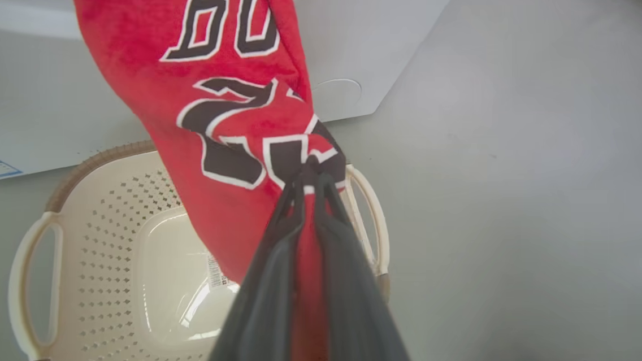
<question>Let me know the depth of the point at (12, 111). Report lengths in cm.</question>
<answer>25</answer>
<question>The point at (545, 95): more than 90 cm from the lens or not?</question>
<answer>no</answer>
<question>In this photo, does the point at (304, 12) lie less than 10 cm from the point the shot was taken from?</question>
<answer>no</answer>
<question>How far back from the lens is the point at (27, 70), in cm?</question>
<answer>22</answer>
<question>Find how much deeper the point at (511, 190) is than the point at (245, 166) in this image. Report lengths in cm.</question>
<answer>42</answer>
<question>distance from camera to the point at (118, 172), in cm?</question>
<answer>28</answer>
